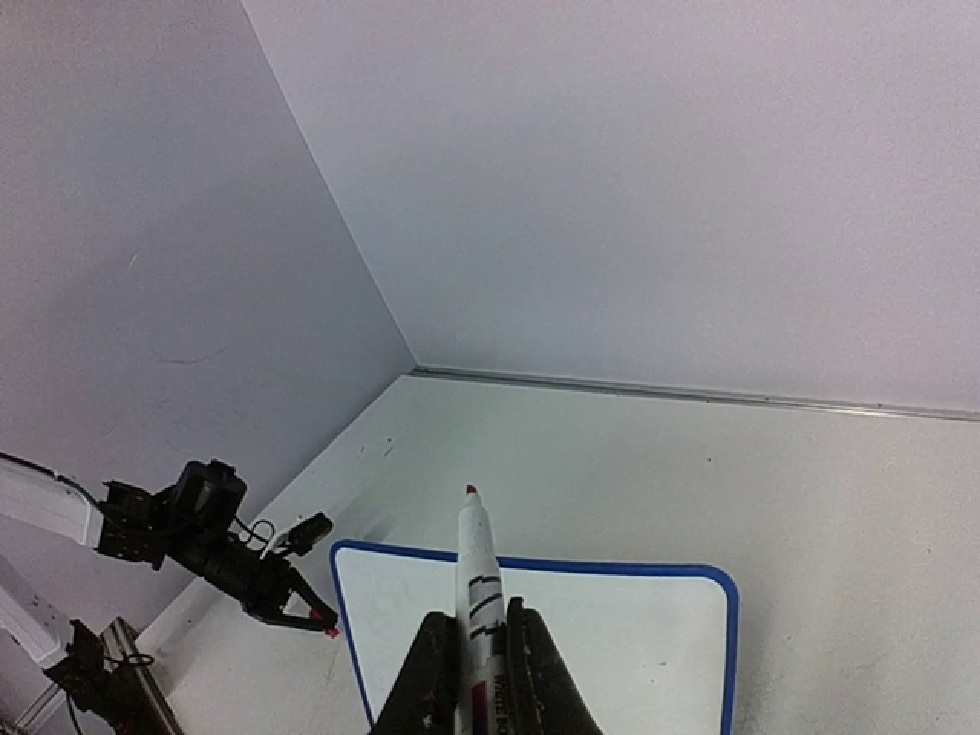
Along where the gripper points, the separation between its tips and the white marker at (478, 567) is 1.4 cm.
